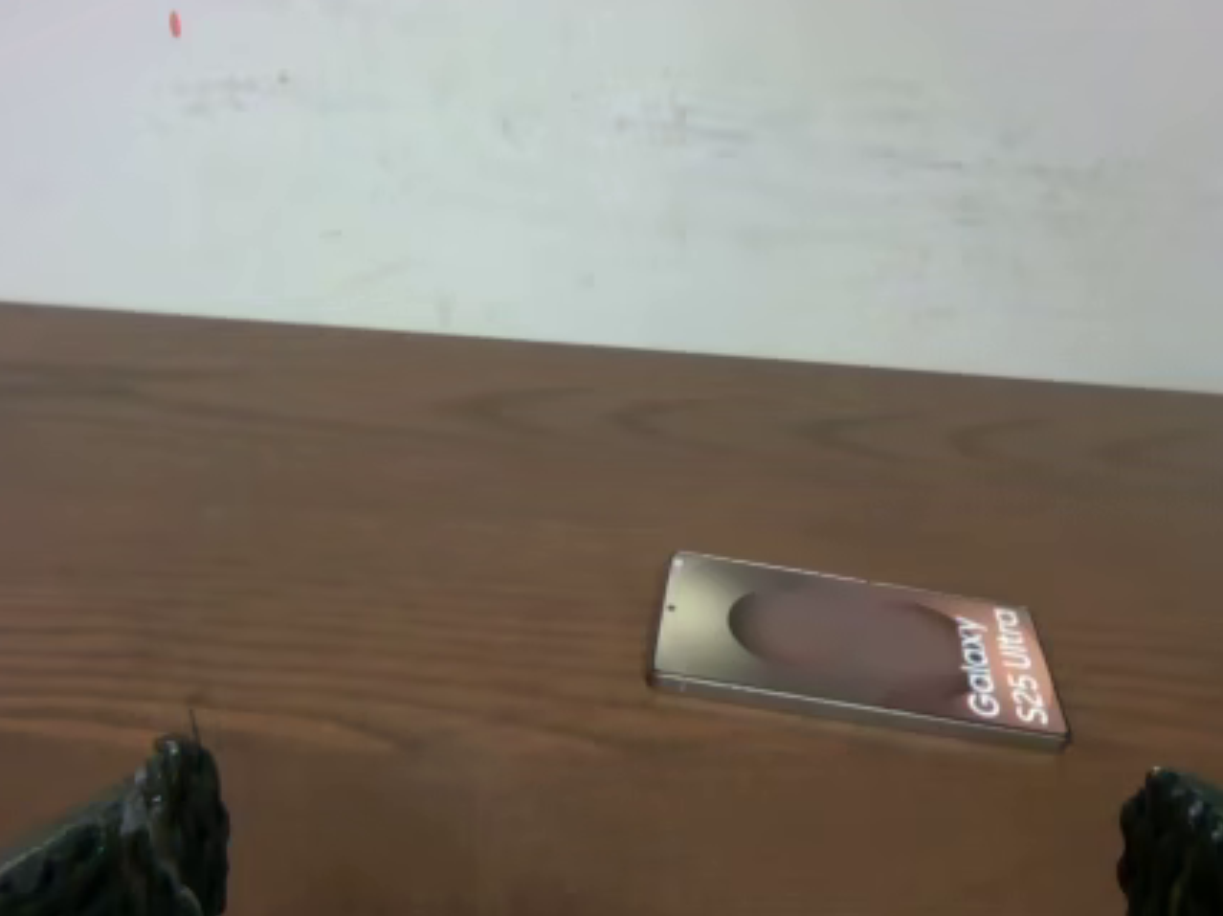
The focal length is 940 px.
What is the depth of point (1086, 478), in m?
0.548
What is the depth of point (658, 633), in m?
0.361
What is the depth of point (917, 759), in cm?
33.6
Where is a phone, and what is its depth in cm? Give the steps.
Position in the image: (790, 638)
Edges: (661, 619), (1052, 682)
Span in the image = sqrt((1052 - 661)**2 + (682 - 619)**2) = 396 px
Real span ~ 15.7 cm
Distance from the camera = focal length * real span / span in the image = 940 * 15.7 / 396 = 37.3 cm
